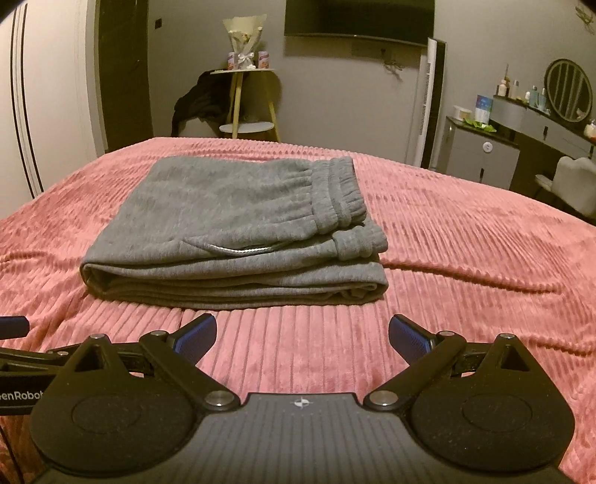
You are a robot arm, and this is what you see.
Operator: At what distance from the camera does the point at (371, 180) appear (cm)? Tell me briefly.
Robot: That's 47.0cm.
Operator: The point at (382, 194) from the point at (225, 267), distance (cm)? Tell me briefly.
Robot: Straight line: 29.7cm.
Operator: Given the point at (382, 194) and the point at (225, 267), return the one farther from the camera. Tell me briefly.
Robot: Farther: the point at (382, 194)
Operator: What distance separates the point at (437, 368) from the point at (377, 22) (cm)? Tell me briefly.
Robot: roughly 186.6cm
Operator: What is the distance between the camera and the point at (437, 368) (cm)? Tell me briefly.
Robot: 6.7cm.
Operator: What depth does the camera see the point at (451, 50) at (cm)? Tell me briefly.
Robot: That's 114.6cm.
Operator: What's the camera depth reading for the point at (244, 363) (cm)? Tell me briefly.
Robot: Its depth is about 19.8cm.
